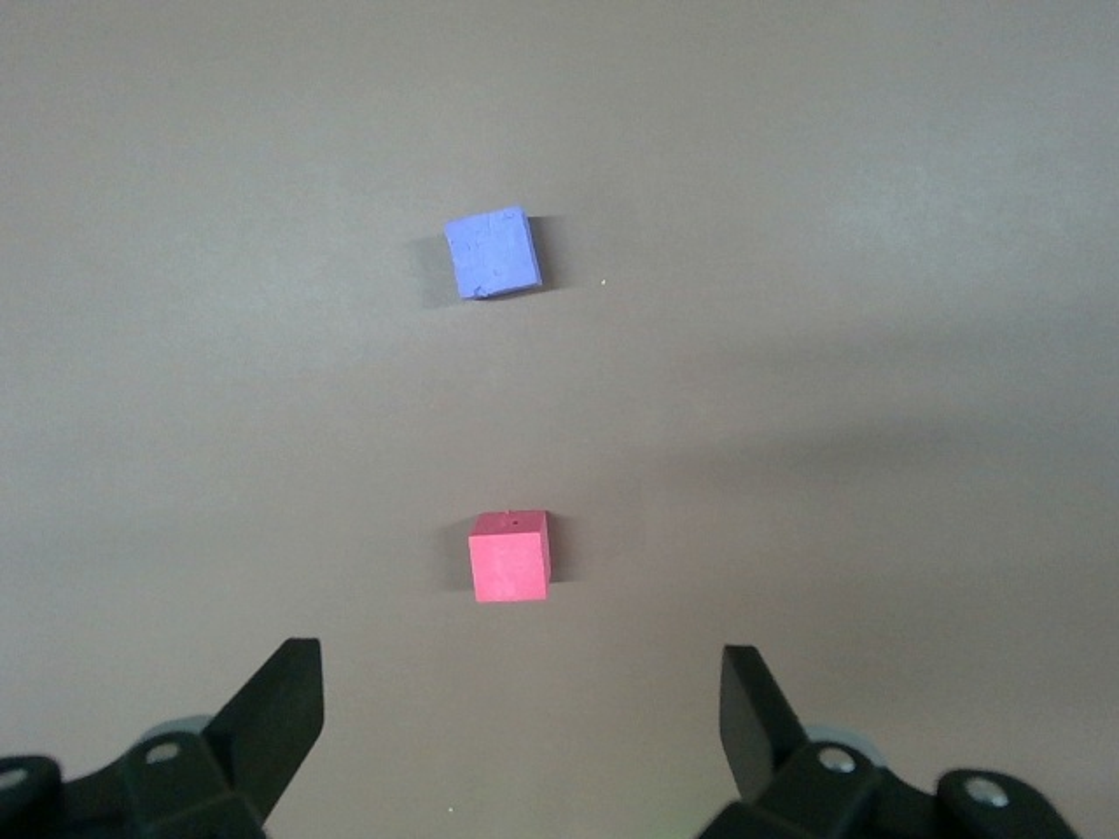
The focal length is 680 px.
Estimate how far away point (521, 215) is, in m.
0.51
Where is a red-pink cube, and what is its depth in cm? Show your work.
Position in the image: (507, 558)
Edges: (509, 511), (509, 602)
Size in pixels = 602 - 511 = 91 px
True size ≈ 7.9 cm
Distance = focal length * true size / size in pixels = 680 * 7.9 / 91 = 59.0 cm
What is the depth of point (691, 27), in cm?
53.4
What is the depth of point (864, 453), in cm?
59.0
